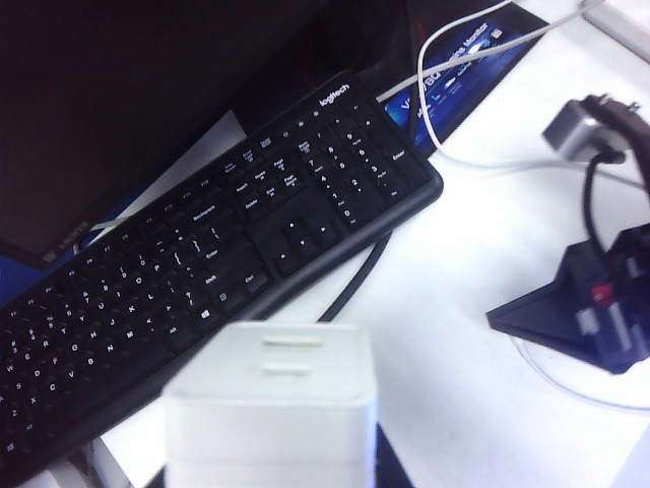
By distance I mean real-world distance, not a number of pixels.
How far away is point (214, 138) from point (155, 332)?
0.659ft

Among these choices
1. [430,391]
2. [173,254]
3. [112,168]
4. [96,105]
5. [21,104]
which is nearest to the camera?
[21,104]

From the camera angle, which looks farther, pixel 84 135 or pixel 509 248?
pixel 509 248

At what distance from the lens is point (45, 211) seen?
0.834ft

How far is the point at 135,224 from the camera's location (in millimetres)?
408

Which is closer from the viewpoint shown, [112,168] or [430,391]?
[112,168]

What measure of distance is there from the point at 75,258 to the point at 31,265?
15.5cm

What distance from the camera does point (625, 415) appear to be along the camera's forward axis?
0.303 m

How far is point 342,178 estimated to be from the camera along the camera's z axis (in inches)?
14.69

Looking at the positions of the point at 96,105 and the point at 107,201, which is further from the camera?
the point at 107,201

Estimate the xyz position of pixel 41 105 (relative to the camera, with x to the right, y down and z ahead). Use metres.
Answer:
(-0.136, -0.065, 0.216)

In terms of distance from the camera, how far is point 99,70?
0.226 metres

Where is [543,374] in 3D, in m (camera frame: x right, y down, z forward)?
(0.146, 0.090, 0.322)

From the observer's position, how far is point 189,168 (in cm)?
45.6

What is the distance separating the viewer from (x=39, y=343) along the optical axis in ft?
1.281

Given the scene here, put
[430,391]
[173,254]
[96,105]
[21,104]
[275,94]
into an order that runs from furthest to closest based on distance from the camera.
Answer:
[275,94], [173,254], [430,391], [96,105], [21,104]

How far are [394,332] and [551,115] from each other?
22.9 centimetres

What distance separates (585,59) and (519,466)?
33.9 centimetres

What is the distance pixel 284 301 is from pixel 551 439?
210mm

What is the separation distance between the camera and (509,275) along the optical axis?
35.2cm

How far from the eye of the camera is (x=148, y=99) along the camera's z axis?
0.257m

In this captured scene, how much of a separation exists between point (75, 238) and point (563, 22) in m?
0.441

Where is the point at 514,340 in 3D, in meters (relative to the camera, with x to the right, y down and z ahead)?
(0.130, 0.069, 0.334)
